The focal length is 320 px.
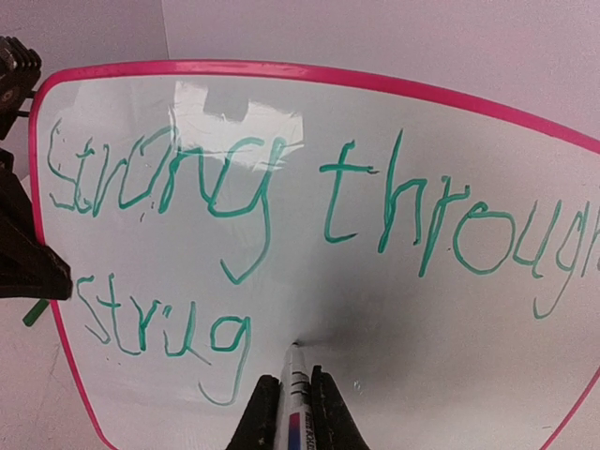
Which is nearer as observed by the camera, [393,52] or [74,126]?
[74,126]

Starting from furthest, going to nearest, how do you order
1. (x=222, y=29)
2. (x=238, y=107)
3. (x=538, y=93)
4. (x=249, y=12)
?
(x=222, y=29) > (x=249, y=12) > (x=538, y=93) > (x=238, y=107)

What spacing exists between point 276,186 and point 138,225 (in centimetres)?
6.4

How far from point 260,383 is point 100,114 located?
123mm

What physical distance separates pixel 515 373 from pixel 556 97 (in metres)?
0.39

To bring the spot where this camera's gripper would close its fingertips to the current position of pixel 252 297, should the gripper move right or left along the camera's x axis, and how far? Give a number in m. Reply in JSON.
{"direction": "left", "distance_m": 0.020}

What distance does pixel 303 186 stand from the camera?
0.12 meters

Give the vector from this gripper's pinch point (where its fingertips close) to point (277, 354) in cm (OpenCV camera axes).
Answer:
(-1.0, 0.9, 4.9)

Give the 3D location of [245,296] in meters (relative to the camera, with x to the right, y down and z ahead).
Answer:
(-0.021, 0.030, 0.135)

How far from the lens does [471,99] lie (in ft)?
0.34

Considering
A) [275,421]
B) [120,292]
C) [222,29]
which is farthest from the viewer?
[222,29]

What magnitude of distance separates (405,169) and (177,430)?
0.660ft

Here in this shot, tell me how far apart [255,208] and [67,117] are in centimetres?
10.0

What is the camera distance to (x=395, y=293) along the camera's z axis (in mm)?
128

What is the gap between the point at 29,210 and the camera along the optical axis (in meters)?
0.14

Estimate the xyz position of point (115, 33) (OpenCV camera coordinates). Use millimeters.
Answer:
(-371, -402, 522)

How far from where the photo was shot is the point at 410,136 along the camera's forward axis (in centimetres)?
10.9

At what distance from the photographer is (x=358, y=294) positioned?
0.13 meters

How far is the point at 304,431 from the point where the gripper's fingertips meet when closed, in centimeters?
3.1

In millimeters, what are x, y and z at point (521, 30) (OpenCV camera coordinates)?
(295, -252, 292)

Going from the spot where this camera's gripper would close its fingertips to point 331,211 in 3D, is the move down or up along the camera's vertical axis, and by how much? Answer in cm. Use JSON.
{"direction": "up", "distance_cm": 5.7}

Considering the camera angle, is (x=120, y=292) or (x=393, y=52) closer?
(x=120, y=292)

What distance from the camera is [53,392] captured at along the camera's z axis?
0.24 meters

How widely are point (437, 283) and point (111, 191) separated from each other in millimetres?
146

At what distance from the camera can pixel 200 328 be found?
14.3cm

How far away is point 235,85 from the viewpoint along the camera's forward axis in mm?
110

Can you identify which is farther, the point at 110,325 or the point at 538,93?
the point at 538,93
